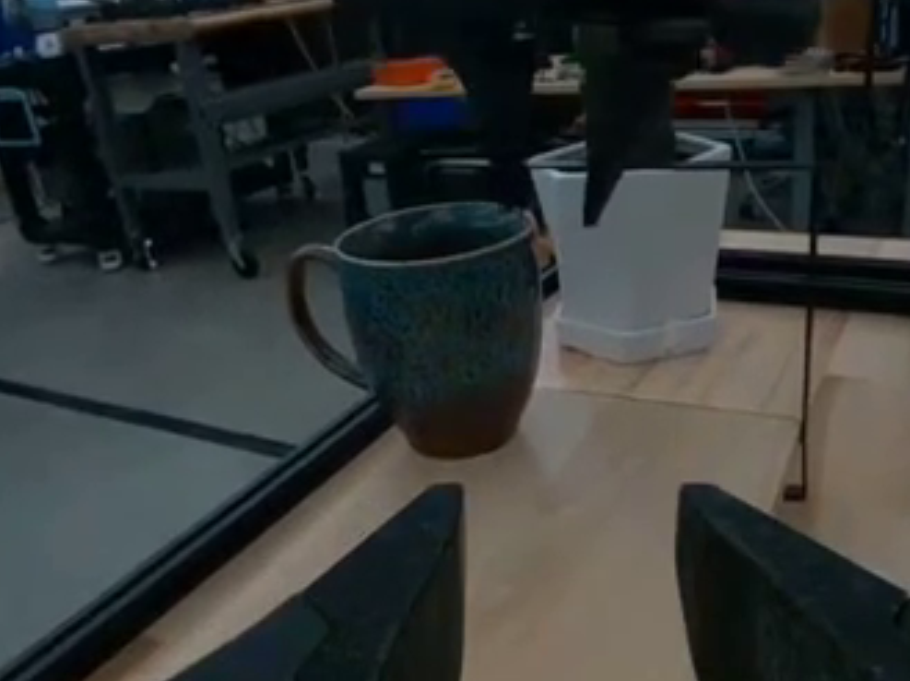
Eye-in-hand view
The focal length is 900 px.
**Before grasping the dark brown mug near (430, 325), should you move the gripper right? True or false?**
False.

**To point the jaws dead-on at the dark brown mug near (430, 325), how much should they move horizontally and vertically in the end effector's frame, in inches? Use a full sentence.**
In the gripper frame, pointing the fingers straight at the dark brown mug near (430, 325) calls for a shift of 1.8 in to the left and 2.4 in down.

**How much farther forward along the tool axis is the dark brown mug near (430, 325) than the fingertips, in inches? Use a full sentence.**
Along the tool axis, the dark brown mug near (430, 325) sits beyond the tool tip by 11.6 in.

